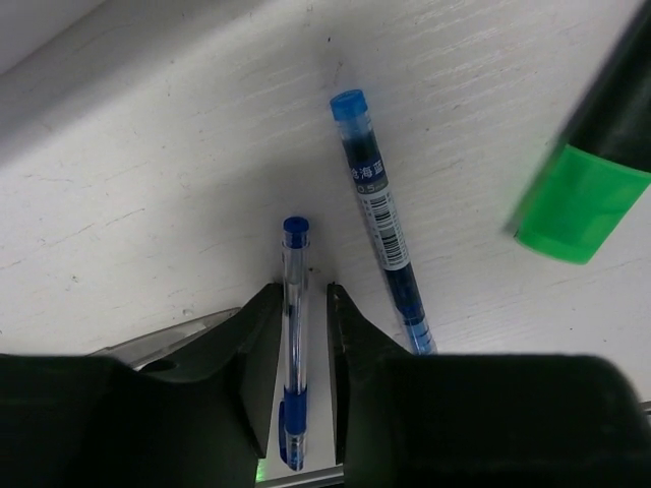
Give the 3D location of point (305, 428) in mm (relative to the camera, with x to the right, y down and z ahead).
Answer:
(-6, 87, 191)

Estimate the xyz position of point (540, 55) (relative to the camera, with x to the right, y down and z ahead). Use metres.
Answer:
(0.059, -0.051, 0.104)

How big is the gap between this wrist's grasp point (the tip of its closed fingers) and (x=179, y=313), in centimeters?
5.0

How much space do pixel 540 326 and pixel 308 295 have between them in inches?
3.76

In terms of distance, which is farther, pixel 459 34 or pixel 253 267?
pixel 253 267

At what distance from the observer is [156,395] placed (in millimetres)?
45

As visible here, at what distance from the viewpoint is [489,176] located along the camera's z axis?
0.124m

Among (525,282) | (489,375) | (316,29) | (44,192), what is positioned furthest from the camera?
(525,282)

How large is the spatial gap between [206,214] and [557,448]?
0.118 meters

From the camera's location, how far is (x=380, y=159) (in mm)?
115

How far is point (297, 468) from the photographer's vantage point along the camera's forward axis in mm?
210

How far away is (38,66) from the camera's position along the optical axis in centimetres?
10.6

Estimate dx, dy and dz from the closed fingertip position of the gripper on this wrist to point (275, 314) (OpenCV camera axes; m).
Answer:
(-0.009, 0.006, -0.013)

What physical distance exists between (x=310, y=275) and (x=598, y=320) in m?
0.118

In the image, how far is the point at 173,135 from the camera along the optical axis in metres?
0.117

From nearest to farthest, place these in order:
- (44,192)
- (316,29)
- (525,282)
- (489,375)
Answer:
(489,375) < (316,29) < (44,192) < (525,282)

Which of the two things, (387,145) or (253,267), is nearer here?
(387,145)

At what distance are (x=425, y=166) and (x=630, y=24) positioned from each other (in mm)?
60

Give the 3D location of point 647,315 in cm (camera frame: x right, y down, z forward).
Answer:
(13.2, 2.7, 15.8)

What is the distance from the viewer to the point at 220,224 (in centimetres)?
13.4

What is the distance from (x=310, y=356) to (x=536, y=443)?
146mm

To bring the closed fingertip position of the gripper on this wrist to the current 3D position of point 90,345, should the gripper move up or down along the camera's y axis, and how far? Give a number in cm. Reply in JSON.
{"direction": "down", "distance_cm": 2.4}

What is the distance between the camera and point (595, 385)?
33 millimetres

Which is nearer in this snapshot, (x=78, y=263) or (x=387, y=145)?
(x=387, y=145)

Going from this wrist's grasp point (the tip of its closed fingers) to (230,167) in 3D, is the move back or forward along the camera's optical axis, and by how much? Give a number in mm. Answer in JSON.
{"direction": "back", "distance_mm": 27}

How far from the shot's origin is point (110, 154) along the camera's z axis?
12.0cm
